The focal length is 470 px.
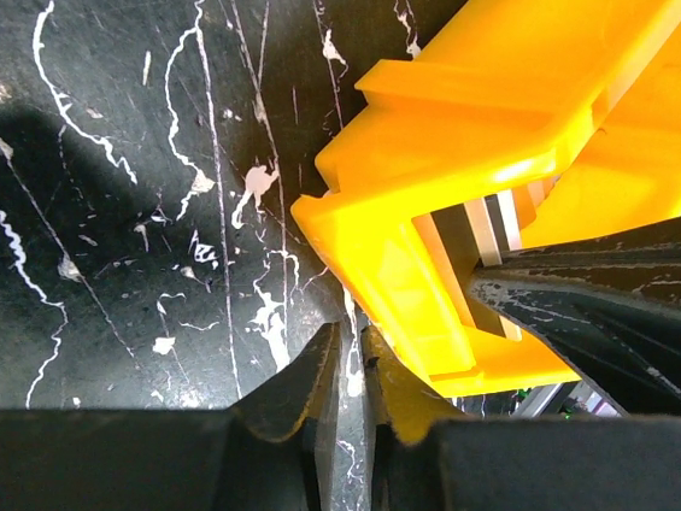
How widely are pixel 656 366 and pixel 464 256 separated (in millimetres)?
61

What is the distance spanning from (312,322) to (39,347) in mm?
90

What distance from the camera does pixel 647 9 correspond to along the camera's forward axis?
0.12 meters

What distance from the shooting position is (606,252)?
12.3cm

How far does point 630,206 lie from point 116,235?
0.21 m

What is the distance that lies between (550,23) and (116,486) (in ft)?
0.50

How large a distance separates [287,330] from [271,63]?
0.09m

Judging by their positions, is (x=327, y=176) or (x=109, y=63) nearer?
(x=109, y=63)

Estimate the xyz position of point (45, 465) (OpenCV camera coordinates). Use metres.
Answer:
(-0.020, 0.014, 0.032)

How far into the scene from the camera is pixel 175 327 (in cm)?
14.1

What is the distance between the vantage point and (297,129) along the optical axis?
147mm

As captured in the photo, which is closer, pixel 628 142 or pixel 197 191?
pixel 197 191

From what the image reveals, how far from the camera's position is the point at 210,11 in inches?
4.67

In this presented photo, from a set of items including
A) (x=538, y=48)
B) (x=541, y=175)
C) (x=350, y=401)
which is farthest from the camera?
(x=350, y=401)

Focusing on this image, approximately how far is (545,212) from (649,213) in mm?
43

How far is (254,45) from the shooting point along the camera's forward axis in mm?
129

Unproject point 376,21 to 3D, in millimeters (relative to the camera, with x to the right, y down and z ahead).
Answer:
(12, -76, 154)

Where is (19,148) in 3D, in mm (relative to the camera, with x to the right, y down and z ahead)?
(-68, -23, 101)

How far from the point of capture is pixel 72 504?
1.18 inches

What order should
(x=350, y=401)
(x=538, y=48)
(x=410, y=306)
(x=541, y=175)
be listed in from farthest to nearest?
1. (x=350, y=401)
2. (x=410, y=306)
3. (x=538, y=48)
4. (x=541, y=175)

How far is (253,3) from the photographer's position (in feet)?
0.41

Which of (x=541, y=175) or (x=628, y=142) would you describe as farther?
(x=628, y=142)

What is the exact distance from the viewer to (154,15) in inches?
4.36
